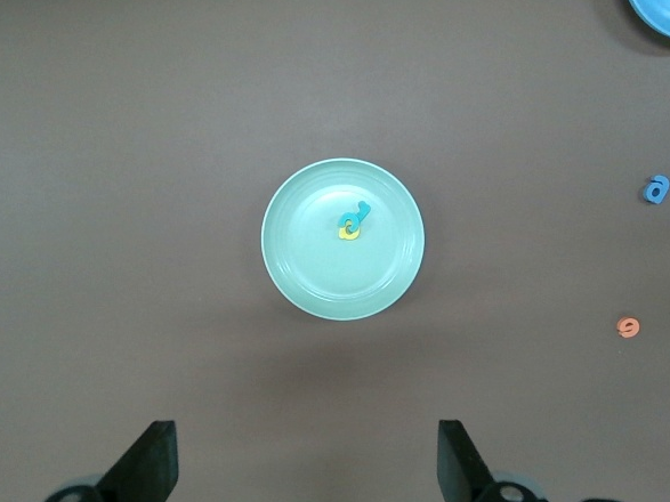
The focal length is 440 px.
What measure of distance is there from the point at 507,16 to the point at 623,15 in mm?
139

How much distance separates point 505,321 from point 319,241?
0.868 feet

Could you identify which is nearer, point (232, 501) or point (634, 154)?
point (634, 154)

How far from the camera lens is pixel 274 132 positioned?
545 mm

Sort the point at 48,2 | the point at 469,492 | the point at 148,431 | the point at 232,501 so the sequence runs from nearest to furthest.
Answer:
the point at 469,492, the point at 148,431, the point at 48,2, the point at 232,501

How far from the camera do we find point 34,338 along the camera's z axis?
57.7 cm

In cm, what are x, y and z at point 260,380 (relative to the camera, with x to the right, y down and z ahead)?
(-9.9, 17.2, 58.3)

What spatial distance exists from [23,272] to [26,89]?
0.743ft

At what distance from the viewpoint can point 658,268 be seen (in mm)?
566

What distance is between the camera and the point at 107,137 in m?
0.546

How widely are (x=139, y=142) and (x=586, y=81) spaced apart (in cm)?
55.1

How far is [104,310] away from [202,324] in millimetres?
129

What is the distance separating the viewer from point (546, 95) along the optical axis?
1.772ft

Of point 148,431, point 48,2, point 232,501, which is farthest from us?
point 232,501

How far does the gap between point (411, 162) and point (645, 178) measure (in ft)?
0.972

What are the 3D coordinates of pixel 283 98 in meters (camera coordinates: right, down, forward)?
(-0.062, -0.184, 0.540)

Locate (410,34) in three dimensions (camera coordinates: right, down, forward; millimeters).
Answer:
(90, -258, 532)

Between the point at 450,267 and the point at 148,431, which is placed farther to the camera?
the point at 450,267

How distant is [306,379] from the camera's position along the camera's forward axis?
0.583 meters

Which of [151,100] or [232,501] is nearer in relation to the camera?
[151,100]

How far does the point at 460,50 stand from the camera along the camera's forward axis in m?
0.534

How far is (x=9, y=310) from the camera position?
0.572 m

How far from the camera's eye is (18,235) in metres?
0.560
